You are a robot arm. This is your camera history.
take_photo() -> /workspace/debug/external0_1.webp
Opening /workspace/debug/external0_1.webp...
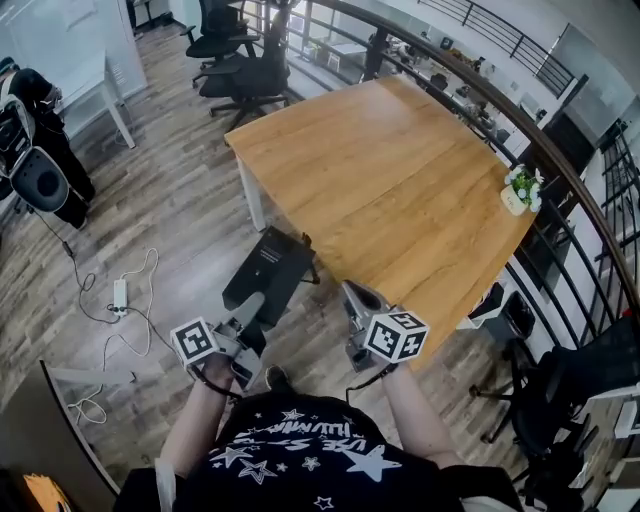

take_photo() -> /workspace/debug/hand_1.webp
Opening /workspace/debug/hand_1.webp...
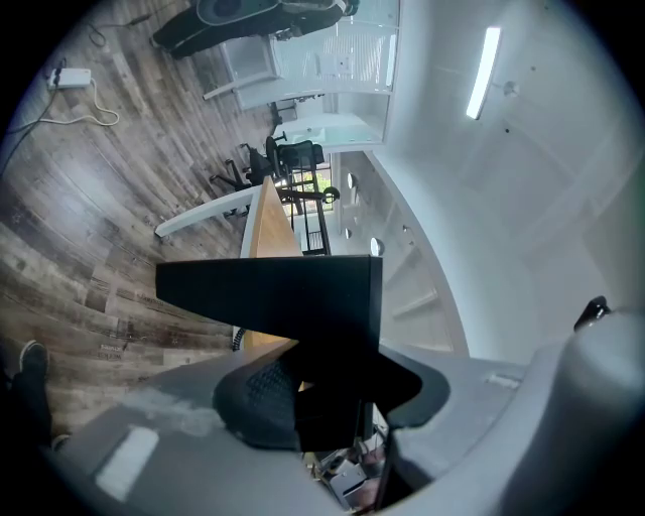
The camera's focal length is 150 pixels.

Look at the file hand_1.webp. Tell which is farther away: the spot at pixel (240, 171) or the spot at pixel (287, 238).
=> the spot at pixel (240, 171)
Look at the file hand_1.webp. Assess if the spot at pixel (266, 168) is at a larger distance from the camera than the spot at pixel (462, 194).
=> no
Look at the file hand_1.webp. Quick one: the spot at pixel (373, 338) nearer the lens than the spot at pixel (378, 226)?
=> yes
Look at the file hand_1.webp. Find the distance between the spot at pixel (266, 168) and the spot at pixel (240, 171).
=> roughly 0.88 metres
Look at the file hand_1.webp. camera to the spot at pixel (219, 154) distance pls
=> roughly 1.21 metres
